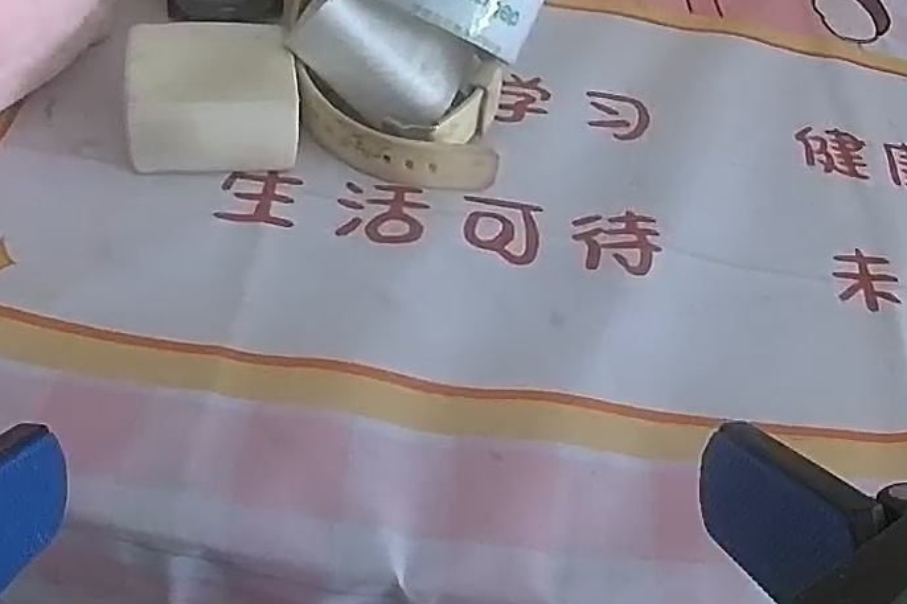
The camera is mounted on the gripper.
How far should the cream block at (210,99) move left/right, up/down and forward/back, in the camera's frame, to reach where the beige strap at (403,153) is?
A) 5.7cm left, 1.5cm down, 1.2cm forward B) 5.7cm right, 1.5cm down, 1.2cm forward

B

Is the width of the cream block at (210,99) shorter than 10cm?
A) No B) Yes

B

